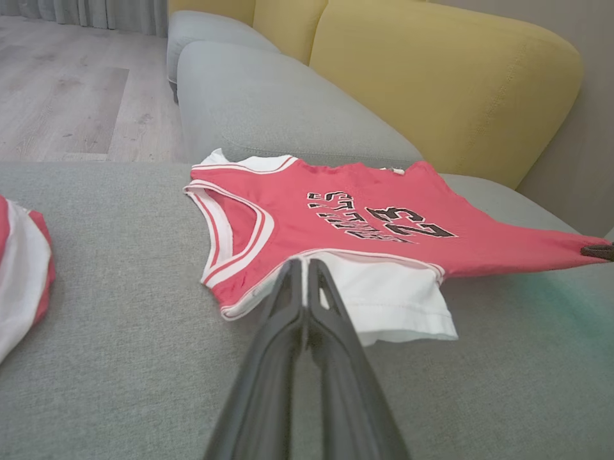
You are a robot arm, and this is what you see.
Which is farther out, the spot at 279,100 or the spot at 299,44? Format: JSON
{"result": "spot at 299,44"}
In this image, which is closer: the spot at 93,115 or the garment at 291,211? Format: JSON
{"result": "garment at 291,211"}
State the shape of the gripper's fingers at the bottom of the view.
Long and tapered
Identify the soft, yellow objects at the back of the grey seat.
They are the backrest cushions of a sofa.
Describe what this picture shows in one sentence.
A red and white sleeveless jersey lies on a grey sofa seat with yellow cushions behind it, while a gripper reaches in from the bottom and another holds the jersey's edge at the right.
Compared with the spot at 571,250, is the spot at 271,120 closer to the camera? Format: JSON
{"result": false}
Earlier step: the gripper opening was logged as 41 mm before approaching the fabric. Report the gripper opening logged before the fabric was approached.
41 mm
